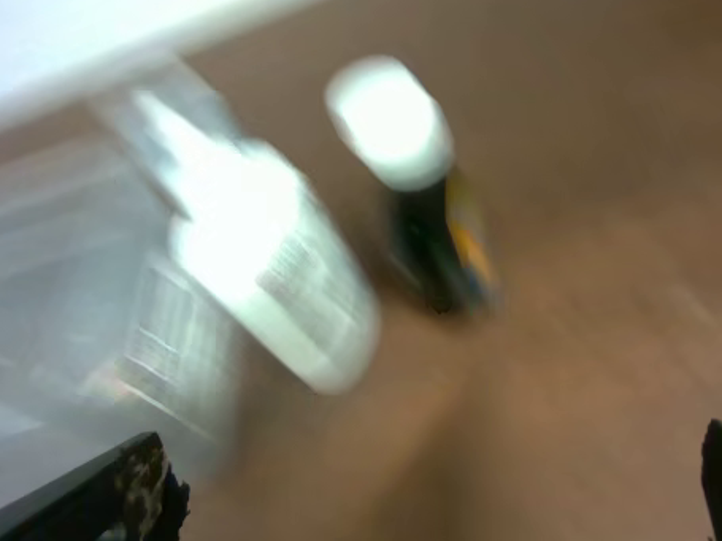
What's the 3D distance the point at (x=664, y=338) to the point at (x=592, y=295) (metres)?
0.04
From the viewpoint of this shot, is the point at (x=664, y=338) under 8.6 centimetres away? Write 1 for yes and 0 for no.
0
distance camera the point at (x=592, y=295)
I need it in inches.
9
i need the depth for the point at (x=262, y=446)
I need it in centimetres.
24
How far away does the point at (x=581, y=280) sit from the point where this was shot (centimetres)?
23
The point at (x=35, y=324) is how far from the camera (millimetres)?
360
